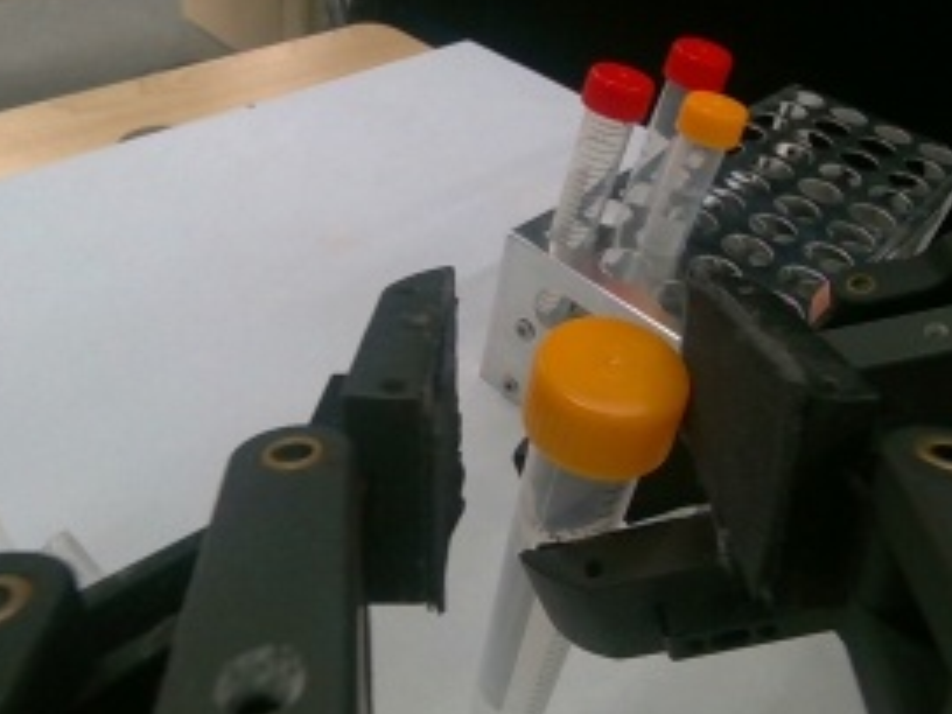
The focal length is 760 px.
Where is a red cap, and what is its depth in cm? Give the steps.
Location: (621, 85)
Opposite edges: (585, 81), (648, 102)
Span in the image = sqrt((648 - 585)**2 + (102 - 81)**2) = 66 px
True span ~ 2.1 cm
Distance from the camera = focal length * true span / span in the image = 760 * 2.1 / 66 = 24.2 cm
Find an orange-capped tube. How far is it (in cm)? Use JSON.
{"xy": [610, 379], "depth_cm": 10.0}
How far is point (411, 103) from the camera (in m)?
0.492
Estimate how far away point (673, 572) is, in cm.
10.2
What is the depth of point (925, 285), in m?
0.136
